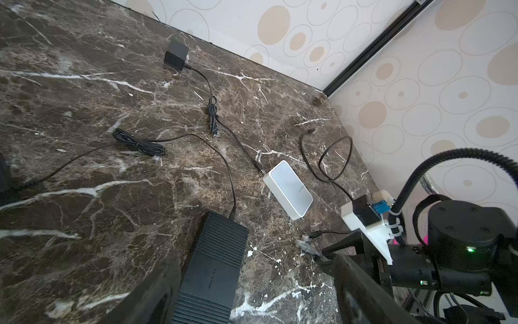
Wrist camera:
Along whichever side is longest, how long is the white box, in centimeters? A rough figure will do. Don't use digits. ten centimetres
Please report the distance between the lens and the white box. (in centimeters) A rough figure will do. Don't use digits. thirty-six centimetres
